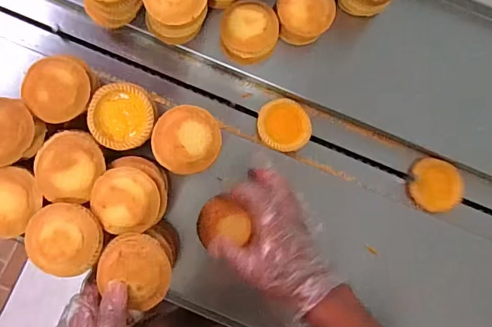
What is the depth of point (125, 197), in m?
0.433
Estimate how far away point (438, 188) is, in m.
0.549
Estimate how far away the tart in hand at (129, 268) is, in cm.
42.8
